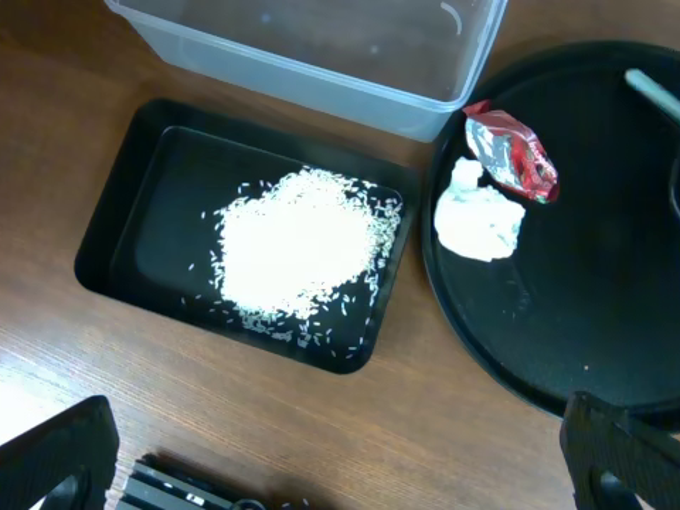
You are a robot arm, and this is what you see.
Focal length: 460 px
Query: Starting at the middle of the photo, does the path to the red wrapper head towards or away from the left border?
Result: Away from
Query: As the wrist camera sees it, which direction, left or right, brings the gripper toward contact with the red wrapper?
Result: Right
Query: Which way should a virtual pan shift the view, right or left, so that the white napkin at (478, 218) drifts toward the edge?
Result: Left
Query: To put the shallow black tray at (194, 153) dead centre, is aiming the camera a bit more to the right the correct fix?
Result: No
